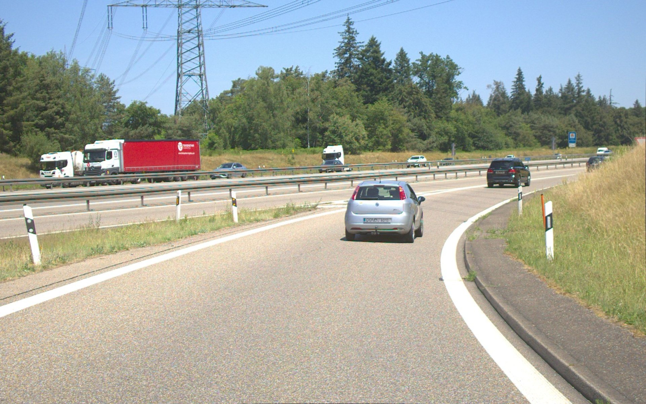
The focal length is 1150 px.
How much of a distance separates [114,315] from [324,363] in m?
3.77

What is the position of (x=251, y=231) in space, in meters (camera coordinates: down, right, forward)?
(0.90, -1.89, 31.53)

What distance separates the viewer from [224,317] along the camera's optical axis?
13.2 m

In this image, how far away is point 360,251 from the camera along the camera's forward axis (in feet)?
81.7

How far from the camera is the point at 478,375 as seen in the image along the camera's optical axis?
974 centimetres

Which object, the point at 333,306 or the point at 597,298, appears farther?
the point at 333,306

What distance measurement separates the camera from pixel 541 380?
9553 millimetres

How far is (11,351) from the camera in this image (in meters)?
10.2

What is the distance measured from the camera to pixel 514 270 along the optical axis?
1932cm

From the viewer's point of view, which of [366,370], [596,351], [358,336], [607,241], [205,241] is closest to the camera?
[366,370]

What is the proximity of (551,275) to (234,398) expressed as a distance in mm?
9915

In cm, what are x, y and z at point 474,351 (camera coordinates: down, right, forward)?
(148, 148, 1112)

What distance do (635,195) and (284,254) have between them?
12302 mm

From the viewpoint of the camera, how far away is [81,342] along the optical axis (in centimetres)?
1093

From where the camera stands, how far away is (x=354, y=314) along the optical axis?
13.9 meters

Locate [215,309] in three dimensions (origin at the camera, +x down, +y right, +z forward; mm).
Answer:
(1360, -1291, 14085)

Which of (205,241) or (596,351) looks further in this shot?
(205,241)

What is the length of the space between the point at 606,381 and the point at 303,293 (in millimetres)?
7901

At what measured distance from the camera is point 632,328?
38.2 feet

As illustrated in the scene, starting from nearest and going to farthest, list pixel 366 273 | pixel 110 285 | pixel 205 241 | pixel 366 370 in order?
pixel 366 370, pixel 110 285, pixel 366 273, pixel 205 241

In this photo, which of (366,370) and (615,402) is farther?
(366,370)

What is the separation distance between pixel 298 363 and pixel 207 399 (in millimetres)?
1876

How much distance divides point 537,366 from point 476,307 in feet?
15.6
